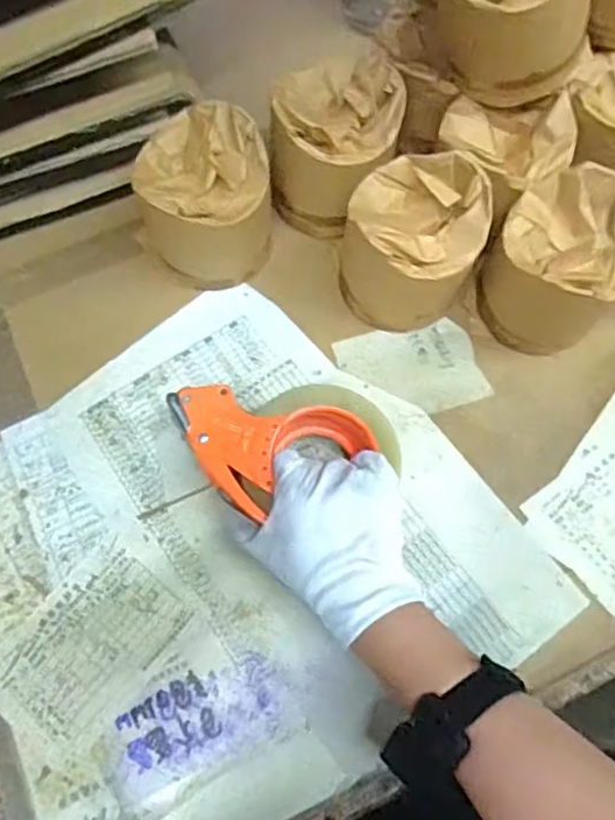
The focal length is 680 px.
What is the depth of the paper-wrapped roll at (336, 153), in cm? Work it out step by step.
Endpoints: (337, 57), (337, 236)
Physical size: about 14.9 cm
Size in the image = 236 - 57 = 179 px
Distance from the camera = focal length * physical size / size in the image = 680 * 14.9 / 179 = 56.6 cm
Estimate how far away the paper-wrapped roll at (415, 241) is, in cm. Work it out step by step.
Endpoints: (413, 154), (413, 330)
Physical size: about 13.8 cm
Size in the image = 330 - 154 = 176 px
Distance from the camera = focal length * physical size / size in the image = 680 * 13.8 / 176 = 53.3 cm
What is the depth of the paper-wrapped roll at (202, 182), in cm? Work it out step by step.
Endpoints: (203, 100), (202, 289)
Physical size: about 15.1 cm
Size in the image = sqrt((203 - 202)^2 + (289 - 100)^2) = 189 px
Distance from the camera = focal length * physical size / size in the image = 680 * 15.1 / 189 = 54.3 cm
